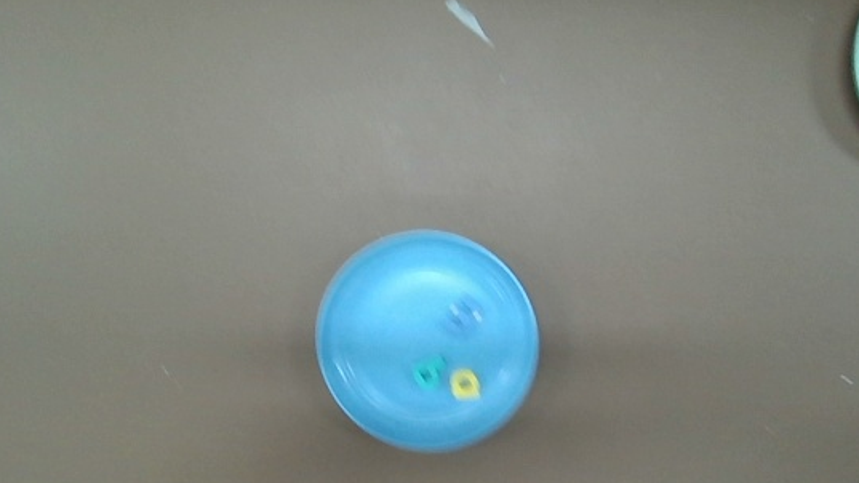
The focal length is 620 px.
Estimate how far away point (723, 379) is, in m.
0.574
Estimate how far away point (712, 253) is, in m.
0.560
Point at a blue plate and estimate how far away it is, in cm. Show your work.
Position in the image: (426, 333)
Edge pixels: (377, 241), (477, 441)
Apparent size = √((477 − 377)² + (441 − 241)²) = 224 px
Real size ≈ 20.2 cm
Depth = focal length × real size / apparent size = 620 × 20.2 / 224 = 55.9 cm
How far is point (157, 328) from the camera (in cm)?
58.4
